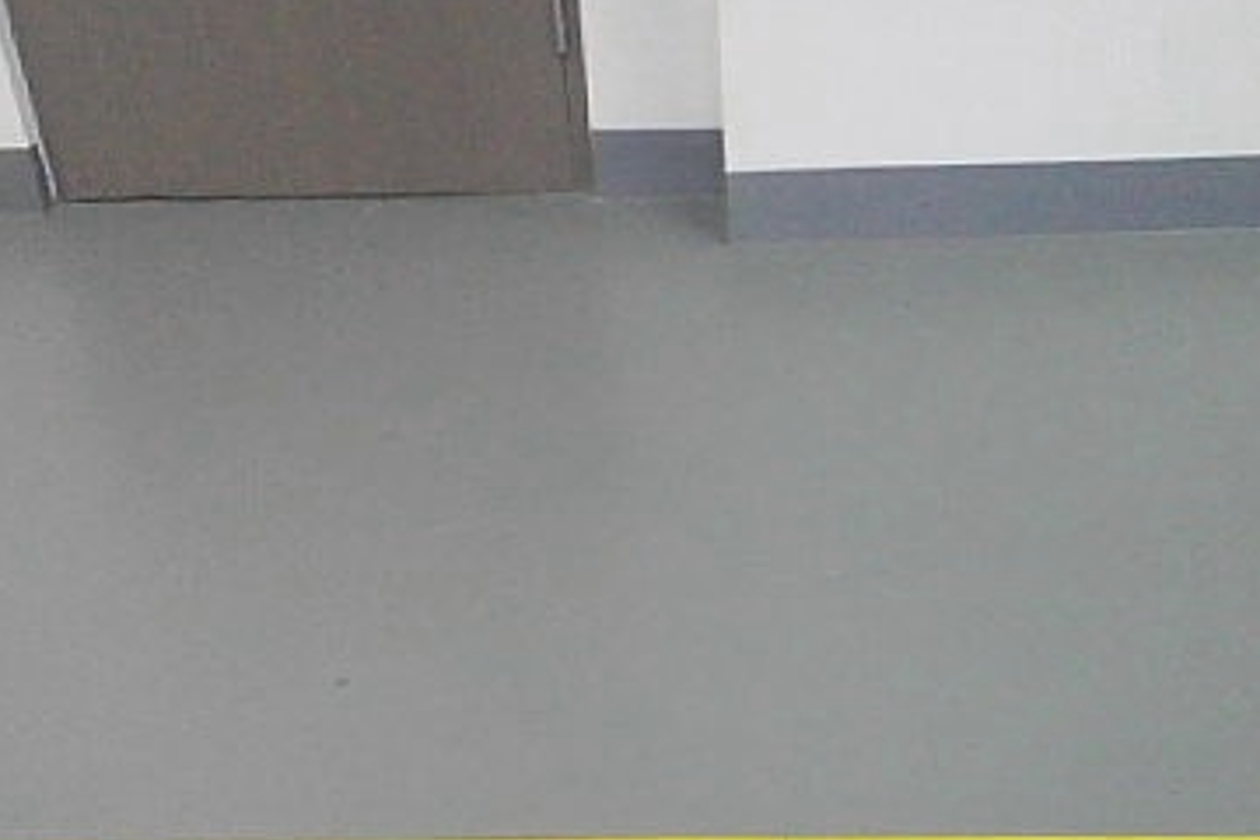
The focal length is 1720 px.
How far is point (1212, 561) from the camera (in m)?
1.802
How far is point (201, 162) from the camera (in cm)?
287.1
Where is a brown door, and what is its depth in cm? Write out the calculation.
Pixel: (285, 12)
Opposite edges: (4, 9), (574, 1)
Size in the image = sqrt((574 - 4)^2 + (9 - 1)^2) = 570 px
Real size ≈ 90.5 cm
Distance from the camera = focal length * real size / size in the image = 1720 * 90.5 / 570 = 273.1 cm
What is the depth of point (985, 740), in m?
1.569
